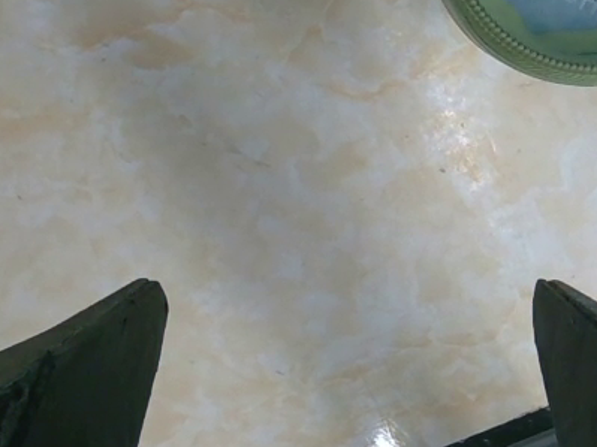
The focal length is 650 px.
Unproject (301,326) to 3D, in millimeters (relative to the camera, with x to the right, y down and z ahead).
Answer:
(2, 51, 325)

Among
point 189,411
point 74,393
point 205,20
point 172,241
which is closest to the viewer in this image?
point 74,393

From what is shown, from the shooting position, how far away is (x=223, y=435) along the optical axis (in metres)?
0.356

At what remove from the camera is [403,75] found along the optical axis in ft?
0.892

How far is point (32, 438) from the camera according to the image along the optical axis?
91 millimetres

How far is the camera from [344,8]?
26.3cm

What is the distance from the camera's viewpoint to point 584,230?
0.967ft

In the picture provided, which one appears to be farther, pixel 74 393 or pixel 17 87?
pixel 17 87

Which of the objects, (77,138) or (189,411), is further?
(189,411)

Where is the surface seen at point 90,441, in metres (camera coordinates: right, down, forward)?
(-0.034, 0.036, 0.110)

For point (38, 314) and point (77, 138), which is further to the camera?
point (38, 314)

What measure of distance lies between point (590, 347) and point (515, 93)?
0.605ft

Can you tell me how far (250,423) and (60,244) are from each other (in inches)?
5.34

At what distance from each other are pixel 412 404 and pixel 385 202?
0.381 ft

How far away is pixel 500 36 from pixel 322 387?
9.26 inches

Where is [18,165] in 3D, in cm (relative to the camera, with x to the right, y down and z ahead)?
(-12.5, -2.7, 30.0)

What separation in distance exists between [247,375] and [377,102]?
0.157 metres

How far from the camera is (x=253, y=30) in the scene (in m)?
0.269

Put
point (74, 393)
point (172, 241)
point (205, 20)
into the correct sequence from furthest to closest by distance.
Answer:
point (172, 241)
point (205, 20)
point (74, 393)

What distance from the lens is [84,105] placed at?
0.286 meters

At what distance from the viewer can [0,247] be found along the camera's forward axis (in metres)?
0.317

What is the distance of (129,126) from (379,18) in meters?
0.118

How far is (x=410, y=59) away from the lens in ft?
0.882
